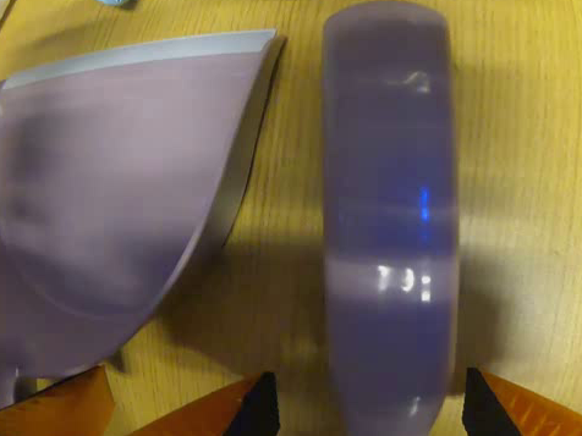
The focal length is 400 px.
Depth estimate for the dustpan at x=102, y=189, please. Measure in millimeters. 184 millimeters.
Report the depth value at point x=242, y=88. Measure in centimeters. 16.3 centimeters.
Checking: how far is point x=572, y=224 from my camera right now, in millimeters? 121 millimeters.
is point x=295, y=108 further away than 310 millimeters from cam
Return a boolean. False
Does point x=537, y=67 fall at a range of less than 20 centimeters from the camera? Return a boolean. True
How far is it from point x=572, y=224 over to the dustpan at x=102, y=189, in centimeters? 21.4 centimeters.
